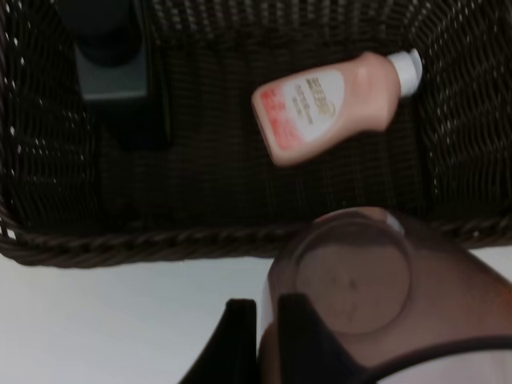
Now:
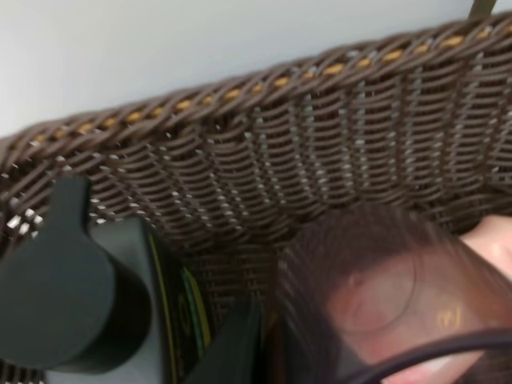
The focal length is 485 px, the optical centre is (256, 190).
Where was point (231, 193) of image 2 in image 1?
[195, 0]
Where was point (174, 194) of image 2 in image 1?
out of view
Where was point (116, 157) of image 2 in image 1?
out of view
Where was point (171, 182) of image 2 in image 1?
out of view
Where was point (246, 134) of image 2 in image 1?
out of view
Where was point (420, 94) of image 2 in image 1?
out of view
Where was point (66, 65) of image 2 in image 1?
out of view
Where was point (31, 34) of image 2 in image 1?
out of view
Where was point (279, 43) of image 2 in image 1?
out of view
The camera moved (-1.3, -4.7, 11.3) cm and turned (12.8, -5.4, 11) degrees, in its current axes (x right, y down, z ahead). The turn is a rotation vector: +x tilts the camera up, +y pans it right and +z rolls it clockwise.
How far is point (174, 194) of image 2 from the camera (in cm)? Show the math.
Same point in image 1: out of view, so can't triangulate
Depth by eye ≈ 24.4 cm
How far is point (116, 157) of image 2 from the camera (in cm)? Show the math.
Same point in image 1: out of view, so can't triangulate
Depth by eye ≈ 22.3 cm
